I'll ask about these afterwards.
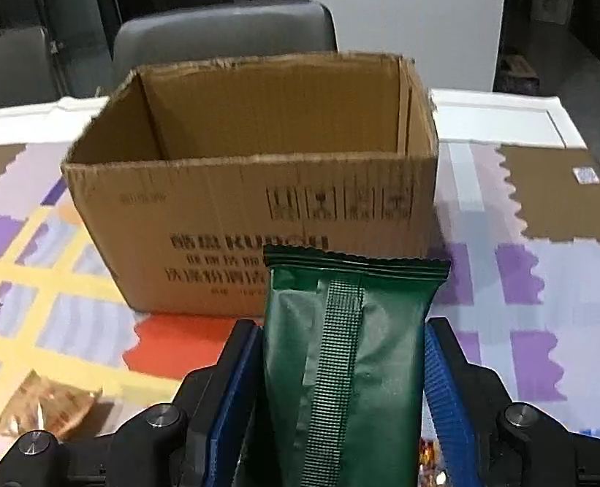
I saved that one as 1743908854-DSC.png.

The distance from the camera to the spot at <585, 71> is 2200 millimeters.
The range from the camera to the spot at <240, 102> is 371 millimeters.
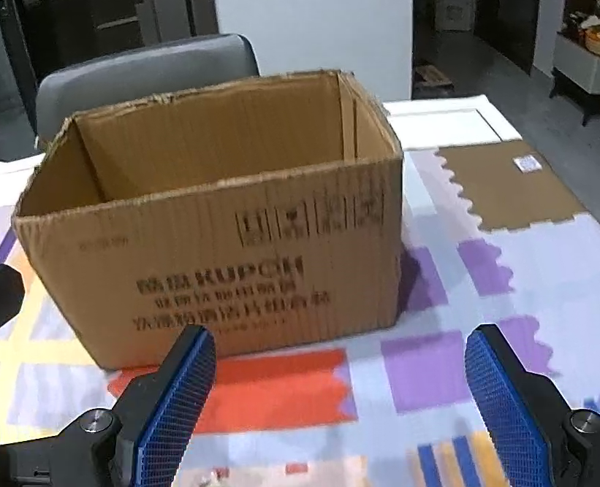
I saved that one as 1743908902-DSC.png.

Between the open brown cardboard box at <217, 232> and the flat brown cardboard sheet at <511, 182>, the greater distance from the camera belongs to the flat brown cardboard sheet.
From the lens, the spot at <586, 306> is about 320 millimeters away.
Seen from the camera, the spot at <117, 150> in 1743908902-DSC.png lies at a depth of 358 millimeters.
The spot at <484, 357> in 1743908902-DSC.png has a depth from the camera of 103 millimeters.
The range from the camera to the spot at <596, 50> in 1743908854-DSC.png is 2360 millimeters.
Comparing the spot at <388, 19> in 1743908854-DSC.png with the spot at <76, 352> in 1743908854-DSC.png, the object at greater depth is the spot at <388, 19> in 1743908854-DSC.png.
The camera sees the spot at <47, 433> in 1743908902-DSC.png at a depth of 288 millimeters.
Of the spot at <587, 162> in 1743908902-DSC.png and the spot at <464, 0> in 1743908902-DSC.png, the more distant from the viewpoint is the spot at <464, 0> in 1743908902-DSC.png.
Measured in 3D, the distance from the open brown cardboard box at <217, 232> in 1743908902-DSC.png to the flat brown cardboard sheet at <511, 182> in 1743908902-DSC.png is 355 millimeters.
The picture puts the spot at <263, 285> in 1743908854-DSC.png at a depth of 318 millimeters.
